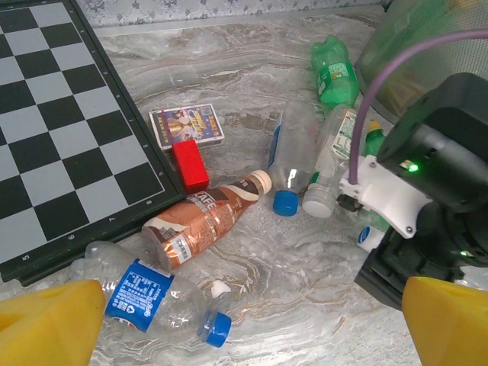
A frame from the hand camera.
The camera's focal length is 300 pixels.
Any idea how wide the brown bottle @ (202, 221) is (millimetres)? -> 55 millimetres
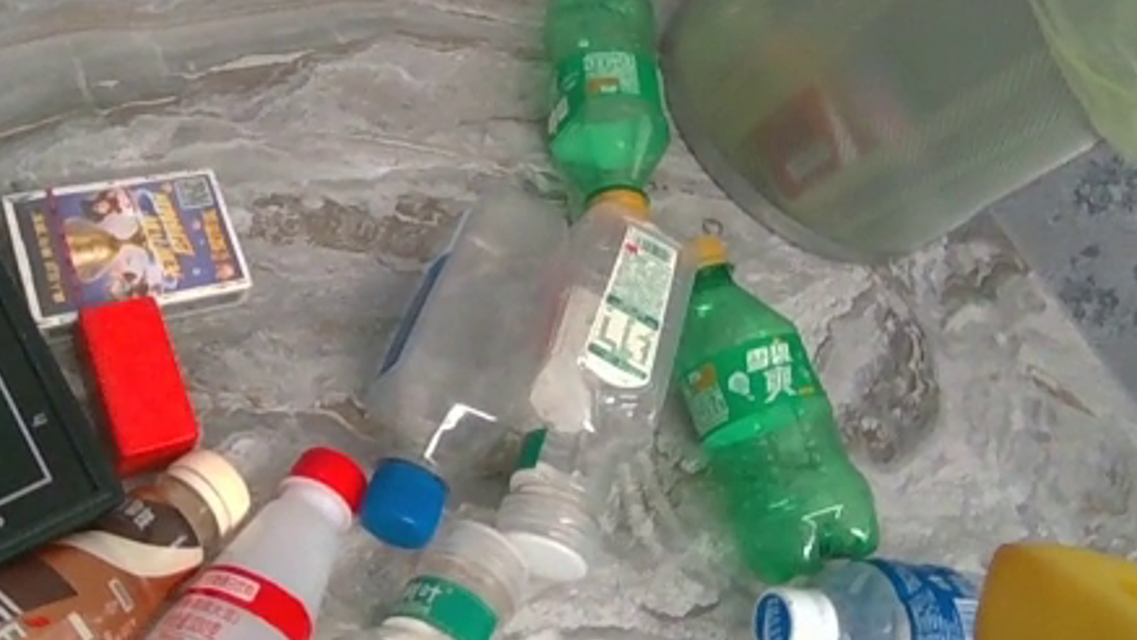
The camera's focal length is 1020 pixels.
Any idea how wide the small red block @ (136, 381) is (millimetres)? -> 31 millimetres
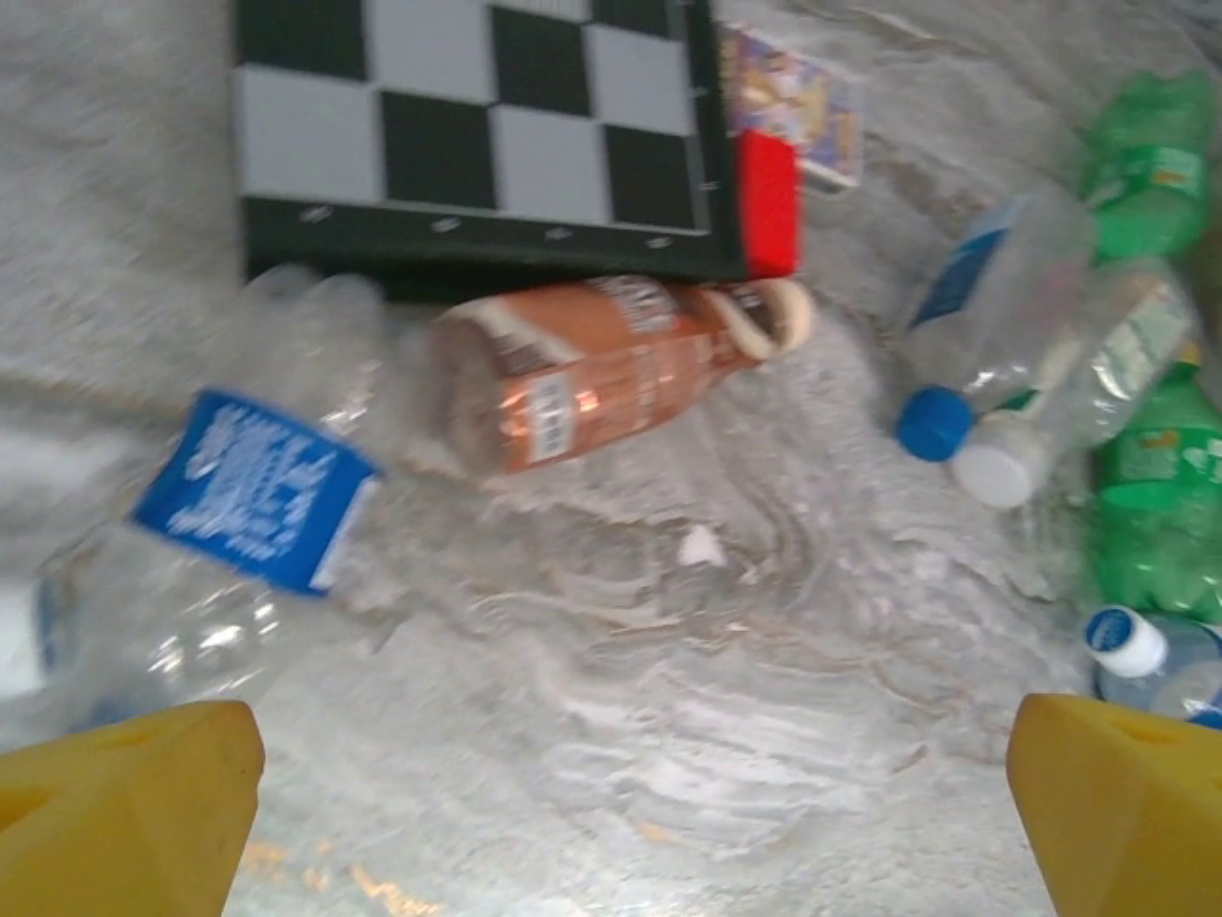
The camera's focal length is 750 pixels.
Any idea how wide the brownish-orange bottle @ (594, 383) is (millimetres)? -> 54 millimetres
